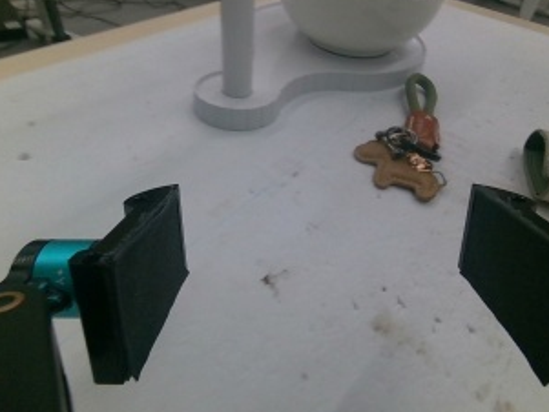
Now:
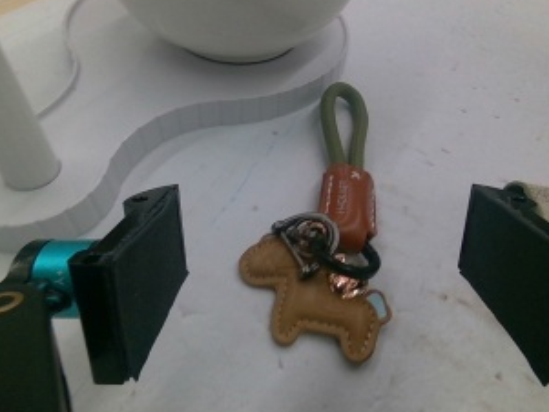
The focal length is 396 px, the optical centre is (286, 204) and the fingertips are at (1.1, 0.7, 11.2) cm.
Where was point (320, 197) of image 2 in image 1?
[405, 125]
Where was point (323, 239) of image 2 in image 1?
[408, 139]
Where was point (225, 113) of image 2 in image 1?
[343, 82]
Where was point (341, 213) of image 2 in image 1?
[419, 132]
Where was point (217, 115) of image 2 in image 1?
[338, 82]
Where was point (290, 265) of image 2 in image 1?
[385, 152]
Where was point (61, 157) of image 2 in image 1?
[252, 86]
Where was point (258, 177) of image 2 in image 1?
[364, 117]
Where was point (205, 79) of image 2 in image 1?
[330, 61]
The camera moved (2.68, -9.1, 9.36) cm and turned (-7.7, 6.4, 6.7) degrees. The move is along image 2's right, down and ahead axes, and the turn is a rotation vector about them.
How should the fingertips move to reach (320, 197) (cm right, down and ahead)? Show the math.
In image 1: (405, 125)
Lens distortion: small
With the camera's turn undone = (405, 125) rotated by (7.7, -6.4, -6.7) degrees = (349, 60)
Parallax in y = 60 - 197 = -137 px
Pixels from centre = 60 - 204 = -144 px
Depth = (focal length * move down - pixels from centre * move ahead) / parallax = (396 * (-9.1) - (-144) * 9.36) / (-137) = (-3603.6 - (-1347.84)) / (-137) = -2255.76 / (-137) = 16.5 cm
Right of the camera = (x - centre x) * depth / focal length = (320 - 286) * 16.5 / 396 = 1.4 cm
Down from the camera = (y - centre y) * depth / focal length = (197 - 204) * 16.5 / 396 = -0.3 cm
From the fingertips = (right, down, depth) - fingertips = (1.4, -0.3, 16.5) - (1.1, 0.7, 11.2) = (0.3, -1.0, 5.3) cm
If I closed now, would that point be between the fingertips? no
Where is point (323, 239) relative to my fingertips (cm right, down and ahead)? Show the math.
In image 1: (408, 139)
Lens distortion: small
With the camera's turn undone = (408, 139) rotated by (7.7, -6.4, -6.7) degrees = (353, 74)
Parallax in y = 74 - 239 = -165 px
Pixels from centre = 74 - 204 = -130 px
Depth = (focal length * move down - pixels from centre * move ahead) / parallax = (396 * (-9.1) - (-130) * 9.36) / (-165) = (-3603.6 - (-1216.8)) / (-165) = -2386.8 / (-165) = 14.5 cm
Right of the camera = (x - centre x) * depth / focal length = (323 - 286) * 14.5 / 396 = 1.4 cm
Down from the camera = (y - centre y) * depth / focal length = (239 - 204) * 14.5 / 396 = 1.3 cm
From the fingertips = (right, down, depth) - fingertips = (1.4, 1.3, 14.5) - (1.1, 0.7, 11.2) = (0.3, 0.6, 3.3) cm
If I closed now, would that point be between the fingertips? no
